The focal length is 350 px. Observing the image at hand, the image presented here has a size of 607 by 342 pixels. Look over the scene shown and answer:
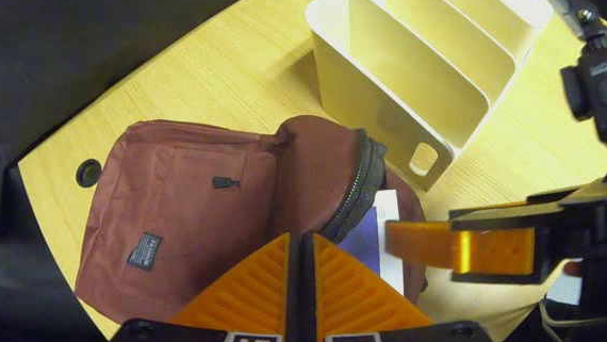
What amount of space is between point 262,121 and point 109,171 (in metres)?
0.25

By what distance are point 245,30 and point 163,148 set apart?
1.141 ft

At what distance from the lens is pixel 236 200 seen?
0.41m

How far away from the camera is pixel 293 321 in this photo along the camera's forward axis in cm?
9.5

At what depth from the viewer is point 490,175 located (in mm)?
459

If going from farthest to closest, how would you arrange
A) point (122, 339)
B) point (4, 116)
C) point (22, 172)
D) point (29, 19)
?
point (22, 172) > point (4, 116) > point (29, 19) > point (122, 339)

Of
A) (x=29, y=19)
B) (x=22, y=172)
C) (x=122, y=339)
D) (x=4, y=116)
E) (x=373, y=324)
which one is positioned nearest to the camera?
(x=122, y=339)

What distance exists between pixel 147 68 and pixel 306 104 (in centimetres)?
32.5

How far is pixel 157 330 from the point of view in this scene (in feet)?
0.25

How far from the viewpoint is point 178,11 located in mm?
507

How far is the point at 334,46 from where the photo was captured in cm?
34.9

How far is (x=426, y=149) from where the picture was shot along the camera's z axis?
0.45 meters

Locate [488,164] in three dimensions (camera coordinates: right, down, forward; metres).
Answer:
(0.279, 0.001, 0.465)

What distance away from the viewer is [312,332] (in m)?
0.09

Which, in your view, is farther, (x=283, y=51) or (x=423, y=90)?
(x=283, y=51)

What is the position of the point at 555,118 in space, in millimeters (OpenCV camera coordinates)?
(444, -77, 475)

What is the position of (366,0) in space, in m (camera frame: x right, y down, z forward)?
(0.082, -0.236, 0.367)

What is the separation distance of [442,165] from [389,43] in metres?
0.19

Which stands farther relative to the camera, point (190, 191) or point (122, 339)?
point (190, 191)

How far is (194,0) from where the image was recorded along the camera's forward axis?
1.678 ft

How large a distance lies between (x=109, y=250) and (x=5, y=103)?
31.2 cm

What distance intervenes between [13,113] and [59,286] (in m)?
0.36

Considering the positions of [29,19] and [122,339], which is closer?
[122,339]
